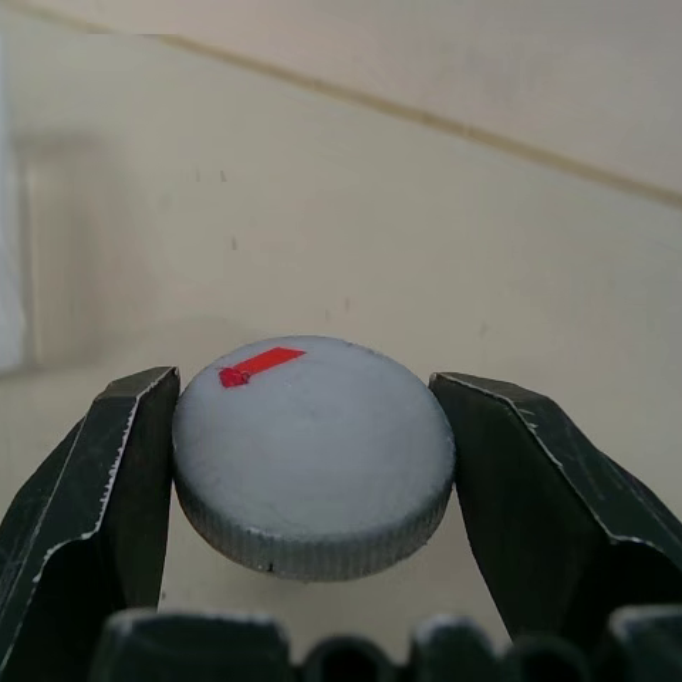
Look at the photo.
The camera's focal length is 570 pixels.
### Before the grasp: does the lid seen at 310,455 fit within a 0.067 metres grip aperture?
Yes

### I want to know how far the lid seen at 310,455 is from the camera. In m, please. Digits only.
0.083

